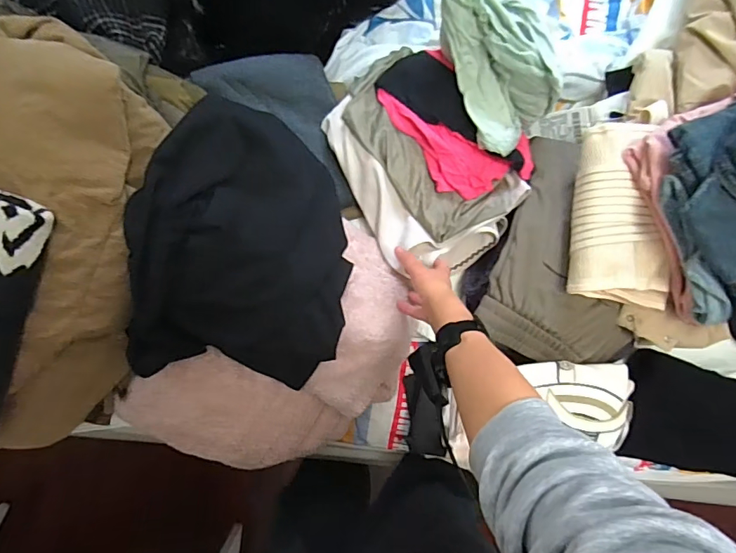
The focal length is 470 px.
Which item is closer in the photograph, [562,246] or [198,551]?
[562,246]

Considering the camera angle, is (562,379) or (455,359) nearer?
(455,359)

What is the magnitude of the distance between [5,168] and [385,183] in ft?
1.58

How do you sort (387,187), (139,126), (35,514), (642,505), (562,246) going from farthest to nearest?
(35,514)
(387,187)
(562,246)
(139,126)
(642,505)

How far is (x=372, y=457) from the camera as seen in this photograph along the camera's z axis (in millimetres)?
916

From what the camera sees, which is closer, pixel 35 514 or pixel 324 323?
pixel 324 323

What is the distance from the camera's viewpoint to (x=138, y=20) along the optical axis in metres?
0.73

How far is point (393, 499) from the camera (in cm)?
73.9

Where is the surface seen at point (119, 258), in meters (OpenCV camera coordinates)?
(-0.304, -0.022, 0.590)

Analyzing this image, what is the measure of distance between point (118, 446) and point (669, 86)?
64.37 inches

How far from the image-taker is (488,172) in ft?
2.51

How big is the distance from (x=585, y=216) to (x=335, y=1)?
513mm

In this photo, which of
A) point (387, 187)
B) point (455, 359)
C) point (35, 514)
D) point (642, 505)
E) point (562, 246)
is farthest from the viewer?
point (35, 514)

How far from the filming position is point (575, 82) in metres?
0.77

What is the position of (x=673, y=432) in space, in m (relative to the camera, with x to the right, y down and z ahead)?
(0.624, 0.319, 0.942)

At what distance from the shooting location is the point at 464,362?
485 millimetres

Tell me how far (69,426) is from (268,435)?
0.28m

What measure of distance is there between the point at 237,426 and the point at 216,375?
9.2cm

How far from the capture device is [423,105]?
2.483 ft

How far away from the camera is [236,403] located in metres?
0.74

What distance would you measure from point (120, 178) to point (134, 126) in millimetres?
68

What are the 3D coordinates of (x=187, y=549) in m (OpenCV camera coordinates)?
(-0.548, 0.831, 1.448)

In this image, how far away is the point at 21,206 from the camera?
0.52 meters
